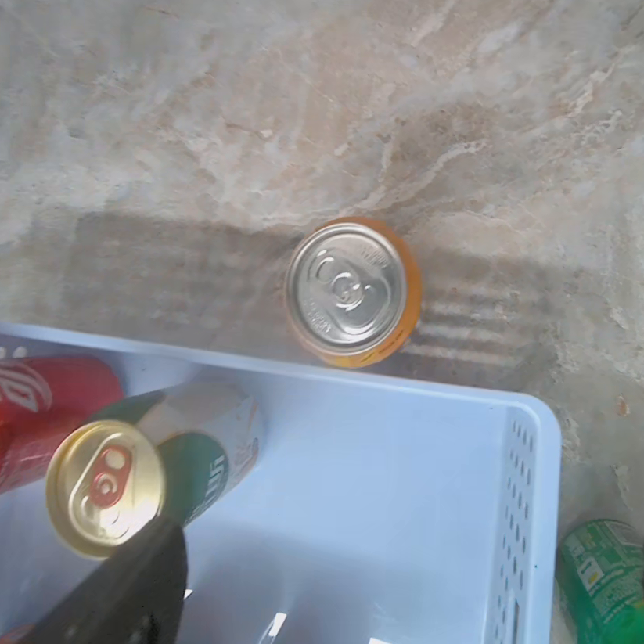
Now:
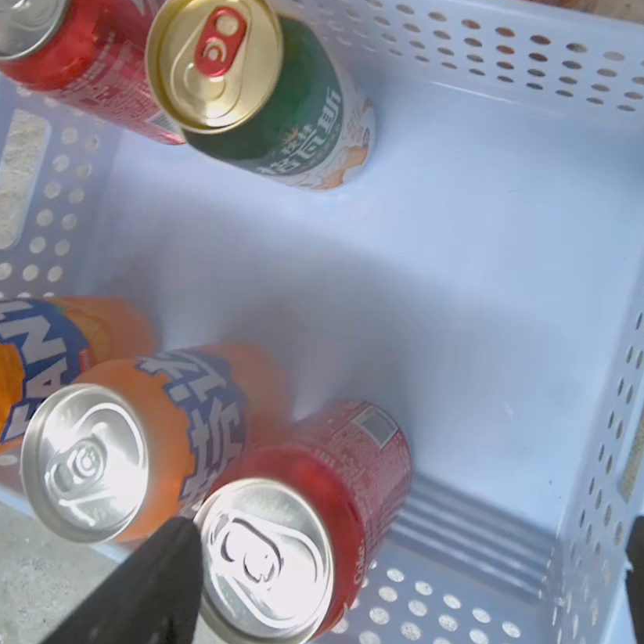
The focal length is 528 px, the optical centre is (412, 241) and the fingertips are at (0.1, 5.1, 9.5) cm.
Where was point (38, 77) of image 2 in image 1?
out of view
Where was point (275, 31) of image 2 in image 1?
[157, 457]
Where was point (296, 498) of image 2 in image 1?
out of view
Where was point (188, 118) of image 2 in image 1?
[90, 541]
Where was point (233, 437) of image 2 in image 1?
out of view
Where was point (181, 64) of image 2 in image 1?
[78, 497]
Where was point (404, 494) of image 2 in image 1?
out of view
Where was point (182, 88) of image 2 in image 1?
[81, 517]
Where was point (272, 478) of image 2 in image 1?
out of view
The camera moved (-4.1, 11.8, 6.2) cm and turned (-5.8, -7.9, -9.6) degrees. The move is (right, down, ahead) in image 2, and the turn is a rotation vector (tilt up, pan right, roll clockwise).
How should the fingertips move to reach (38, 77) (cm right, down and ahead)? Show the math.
In image 1: out of view, so can't triangulate
Depth by eye ≈ 22.0 cm
Right of the camera ≈ -15.6 cm
Down from the camera ≈ -6.4 cm
Offset = (right, down, depth) - fingertips = (-15.6, -6.4, 22.0) - (0.1, 5.1, 9.5) = (-15.7, -11.5, 12.5) cm
Would closing now pinch that exact spot? no
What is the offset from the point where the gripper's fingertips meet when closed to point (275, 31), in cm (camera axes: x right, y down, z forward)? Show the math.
In image 1: (157, 457)
Lens distortion: small, but non-square pixels can throw off triangulation
Depth by eye ≈ 19.0 cm
Right of the camera ≈ -5.0 cm
Down from the camera ≈ -7.0 cm
Offset = (right, down, depth) - fingertips = (-5.0, -7.0, 19.0) - (0.1, 5.1, 9.5) = (-5.1, -12.1, 9.5) cm
Would closing now pinch that exact spot? no
